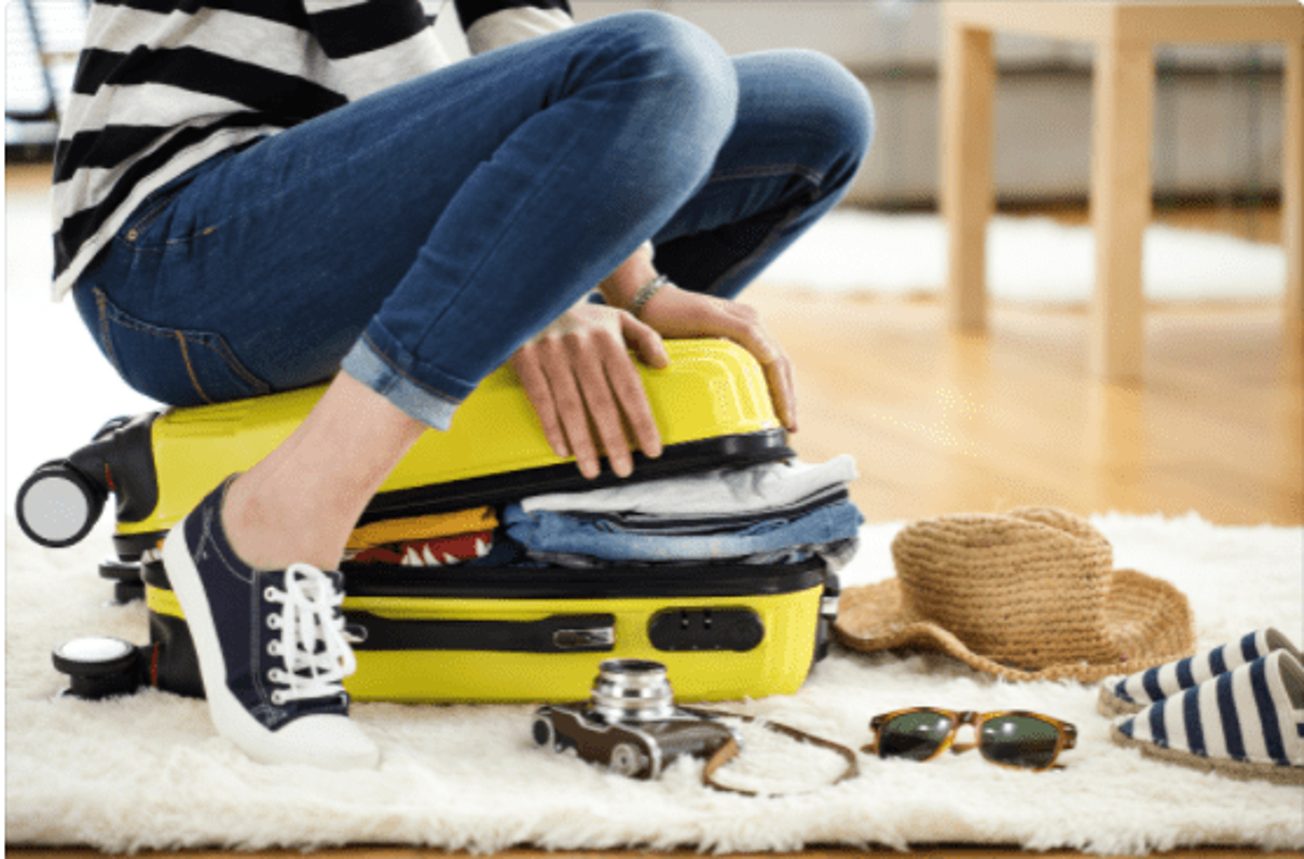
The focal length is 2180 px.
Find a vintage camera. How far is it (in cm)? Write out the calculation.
Location: (630, 722)
Opposite edges: (534, 715), (740, 738)
Size in pixels = √((740 - 534)² + (738 - 715)²) = 207 px
Actual size ≈ 14.2 cm
Distance = focal length · actual size / size in pixels = 2180 · 14.2 / 207 = 149.5 cm
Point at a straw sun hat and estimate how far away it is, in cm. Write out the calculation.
Location: (1019, 602)
Opposite edges: (850, 588), (1192, 616)
Size in pixels = √((1192 - 850)² + (616 - 588)²) = 343 px
Actual size ≈ 27.0 cm
Distance = focal length · actual size / size in pixels = 2180 · 27.0 / 343 = 171.6 cm
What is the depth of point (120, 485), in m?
1.659
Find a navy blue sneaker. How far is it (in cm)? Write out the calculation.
Location: (265, 647)
Opposite edges: (190, 513), (338, 768)
Size in pixels = √((338 - 190)² + (768 - 513)²) = 295 px
Actual size ≈ 20.4 cm
Distance = focal length · actual size / size in pixels = 2180 · 20.4 / 295 = 150.8 cm
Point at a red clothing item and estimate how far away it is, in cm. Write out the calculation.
Location: (429, 551)
Opposite edges: (345, 558), (492, 544)
Size in pixels = √((492 - 345)² + (558 - 544)²) = 148 px
Actual size ≈ 11.0 cm
Distance = focal length · actual size / size in pixels = 2180 · 11.0 / 148 = 162.0 cm
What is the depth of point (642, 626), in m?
1.611
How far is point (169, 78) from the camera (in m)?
1.589
